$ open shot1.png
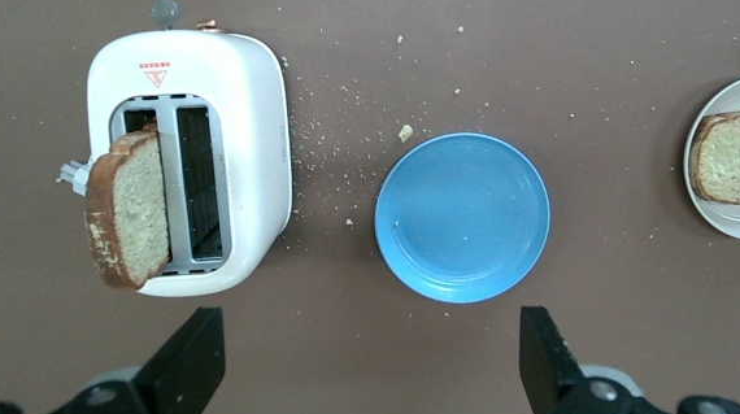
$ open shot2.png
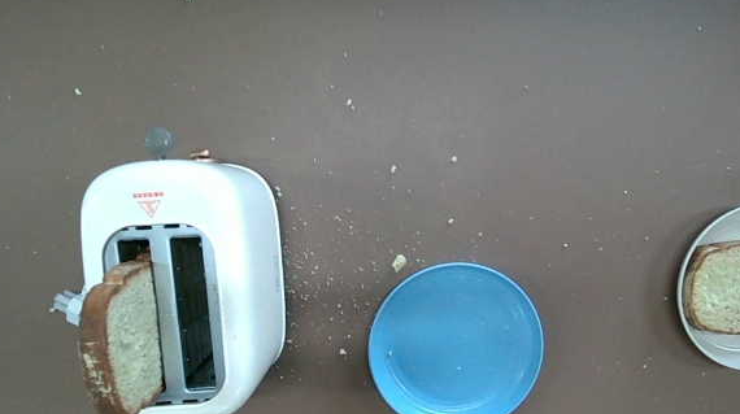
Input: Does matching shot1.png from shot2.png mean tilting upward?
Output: no
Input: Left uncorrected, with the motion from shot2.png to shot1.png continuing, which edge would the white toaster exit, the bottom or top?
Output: top
